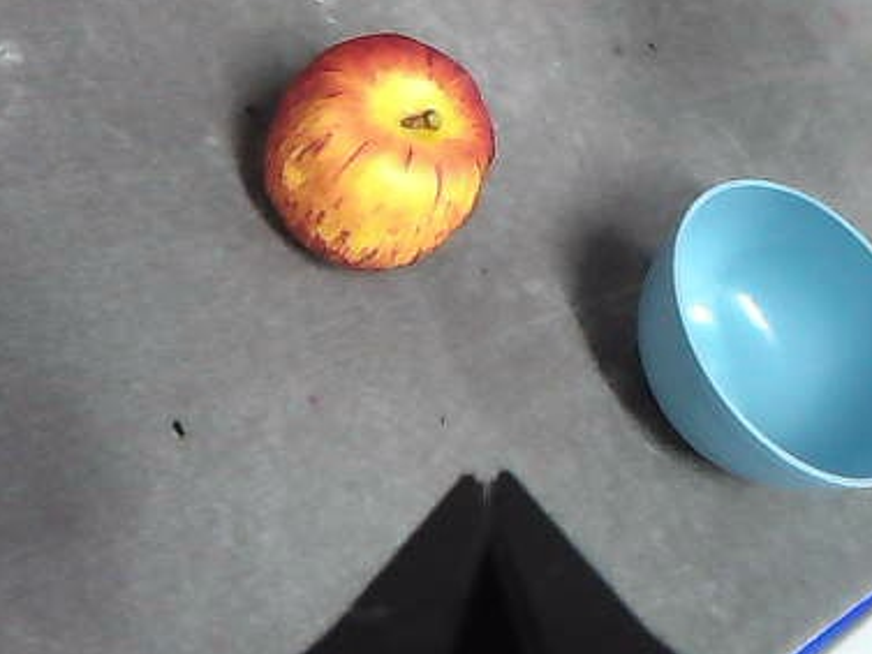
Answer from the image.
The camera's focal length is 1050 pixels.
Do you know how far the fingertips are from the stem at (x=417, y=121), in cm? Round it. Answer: 23 cm.
